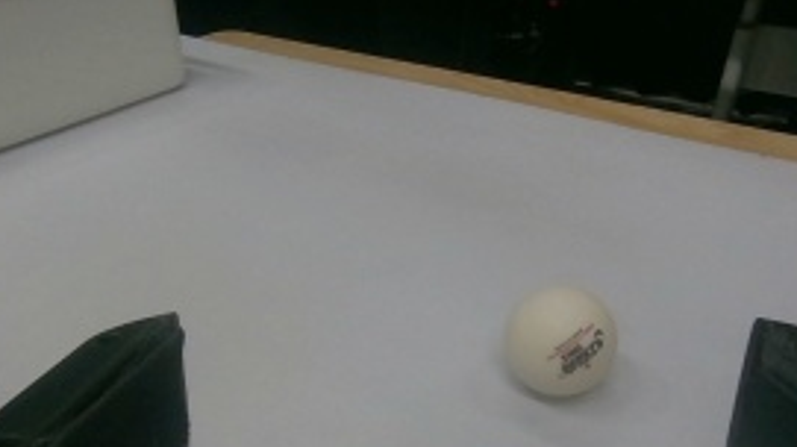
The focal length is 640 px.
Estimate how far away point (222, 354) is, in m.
0.26
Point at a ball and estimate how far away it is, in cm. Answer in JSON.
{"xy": [563, 342], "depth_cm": 21.6}
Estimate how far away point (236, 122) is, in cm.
46.4
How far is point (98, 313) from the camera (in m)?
0.29
